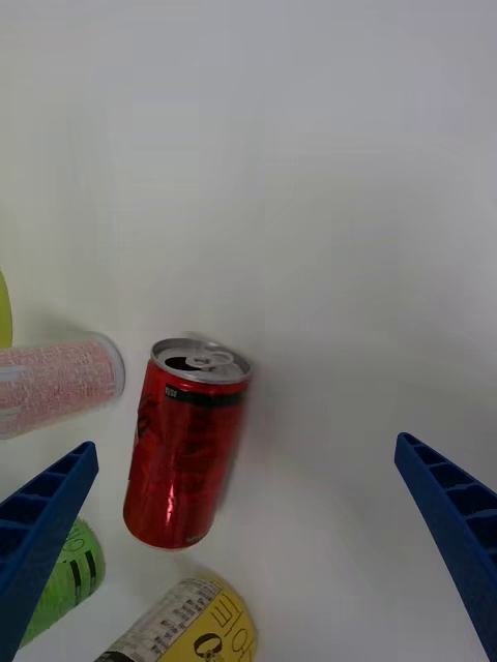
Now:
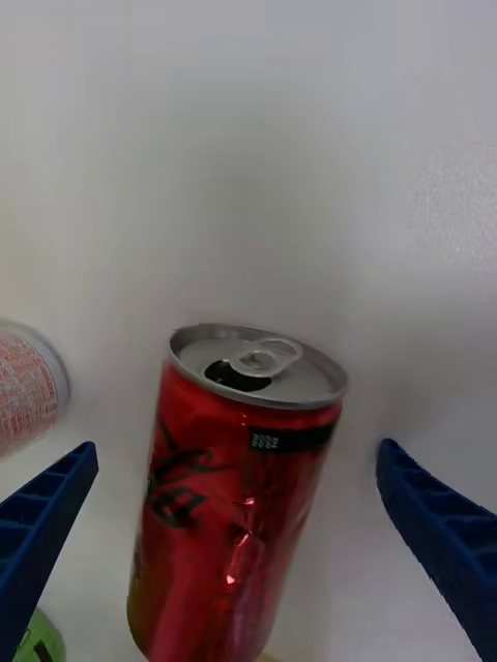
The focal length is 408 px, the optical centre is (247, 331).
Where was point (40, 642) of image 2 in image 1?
[89, 552]
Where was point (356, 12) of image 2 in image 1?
[285, 177]
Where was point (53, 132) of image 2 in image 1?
[132, 225]
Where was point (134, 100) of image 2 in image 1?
[174, 212]
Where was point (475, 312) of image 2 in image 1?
[346, 353]
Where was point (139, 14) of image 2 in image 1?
[180, 168]
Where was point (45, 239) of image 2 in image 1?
[122, 285]
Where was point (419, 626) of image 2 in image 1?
[316, 570]
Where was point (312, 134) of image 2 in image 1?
[261, 240]
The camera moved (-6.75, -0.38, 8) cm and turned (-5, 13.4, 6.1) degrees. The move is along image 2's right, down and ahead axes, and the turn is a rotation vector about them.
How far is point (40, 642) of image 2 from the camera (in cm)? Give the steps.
Match in image 1: (89, 552)
Lens distortion: small
With the camera's turn undone = (89, 552) rotated by (5, -13.4, -6.1) degrees = (3, 552)
Shift in y = 552 - 642 = -90 px
Pixels from centre = 552 - 331 = 221 px
Depth = (focal length · move down - pixels from centre · move ahead) / shift = (408 · (-0.38) - 221 · 8) / (-90) = (-155.04 - 1768) / (-90) = -1923.04 / (-90) = 21.4 cm
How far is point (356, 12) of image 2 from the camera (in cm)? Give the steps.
Match in image 1: (285, 177)
Lens distortion: too large to triangulate
Estimated depth ≈ 11.3 cm
